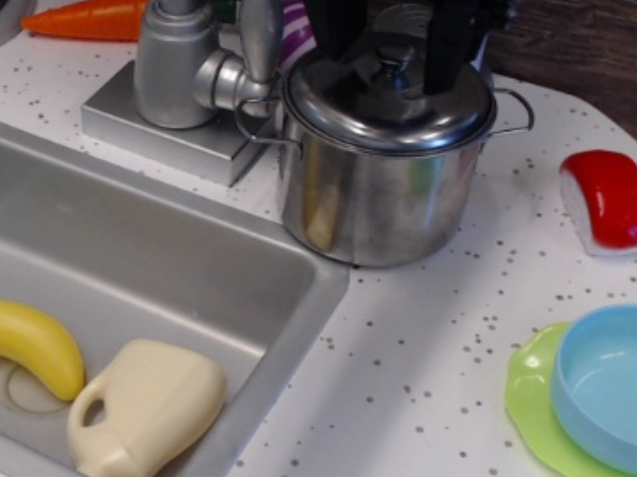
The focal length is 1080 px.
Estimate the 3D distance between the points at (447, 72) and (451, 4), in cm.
3.4
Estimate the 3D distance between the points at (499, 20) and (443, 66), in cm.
3.1
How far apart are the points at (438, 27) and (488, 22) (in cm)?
1.9
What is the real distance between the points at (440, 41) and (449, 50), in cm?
0.5
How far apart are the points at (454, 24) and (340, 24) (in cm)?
7.1
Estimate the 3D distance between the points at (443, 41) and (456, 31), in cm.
0.9
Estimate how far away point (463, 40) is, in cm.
41.6
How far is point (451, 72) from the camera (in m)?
0.434
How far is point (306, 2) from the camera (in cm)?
45.5
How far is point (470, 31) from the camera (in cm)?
41.6
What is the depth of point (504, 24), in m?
0.411
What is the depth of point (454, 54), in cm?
42.4
